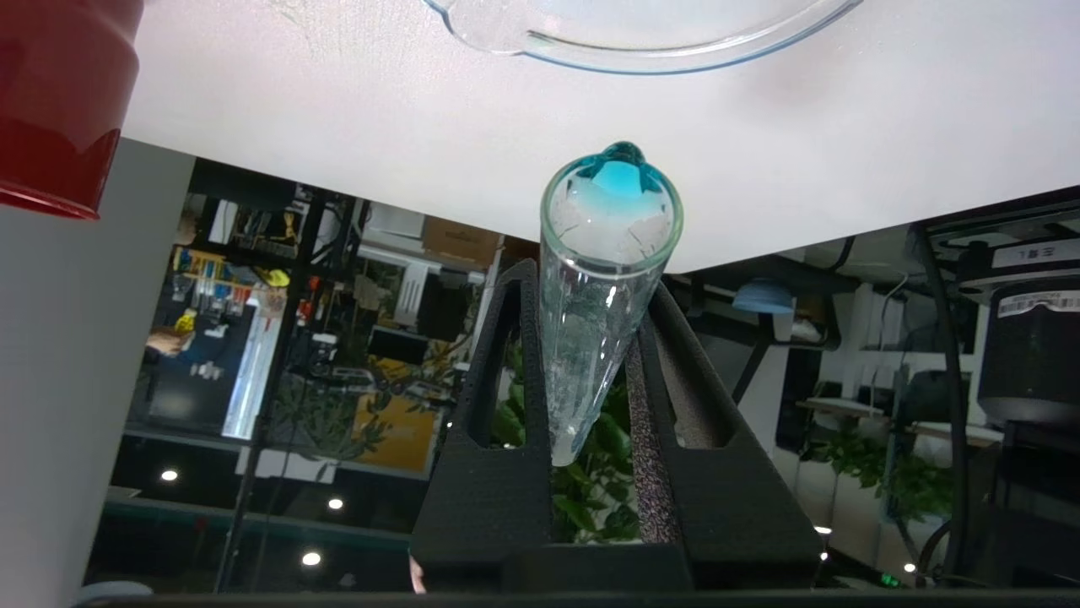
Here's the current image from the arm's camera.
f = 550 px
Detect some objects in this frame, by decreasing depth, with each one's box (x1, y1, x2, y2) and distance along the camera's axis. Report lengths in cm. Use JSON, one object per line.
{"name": "green potted plant", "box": [273, 374, 392, 461], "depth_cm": 361.7}
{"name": "green potted plant", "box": [816, 424, 952, 522], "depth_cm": 276.9}
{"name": "cardboard box", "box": [423, 216, 500, 268], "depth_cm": 240.8}
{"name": "blue lamp shade", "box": [733, 279, 794, 314], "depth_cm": 194.3}
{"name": "red cup", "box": [0, 0, 143, 219], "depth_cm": 17.9}

